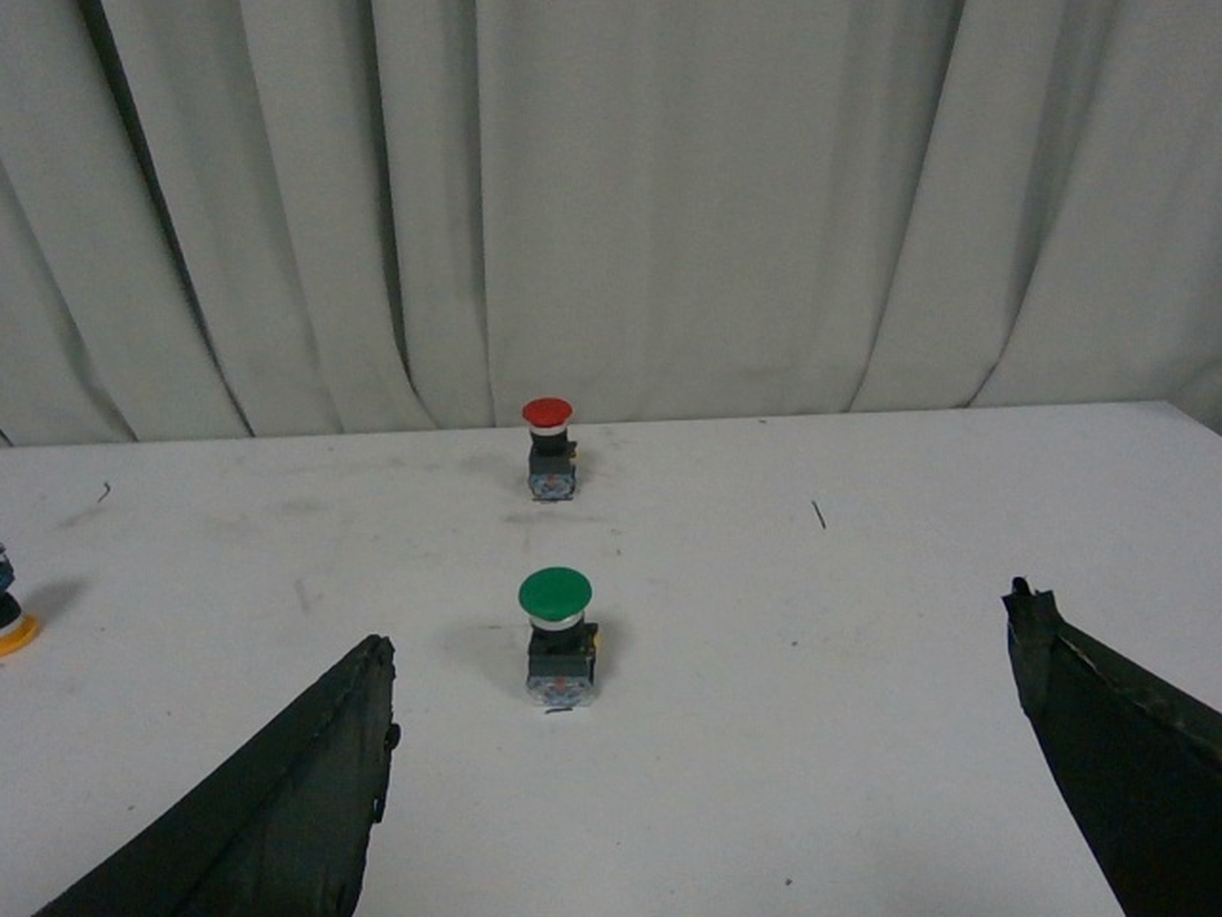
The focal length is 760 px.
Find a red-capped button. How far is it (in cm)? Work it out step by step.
Position in the image: (545, 411)
Opposite edges: (522, 413), (571, 413)
Size in pixels = 571 - 522 = 49 px
Actual size: about 3.8 cm
Depth = focal length * actual size / size in pixels = 760 * 3.8 / 49 = 58.9 cm
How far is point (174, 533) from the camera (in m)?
0.584
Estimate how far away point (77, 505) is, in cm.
62.3
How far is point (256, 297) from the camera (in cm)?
62.3
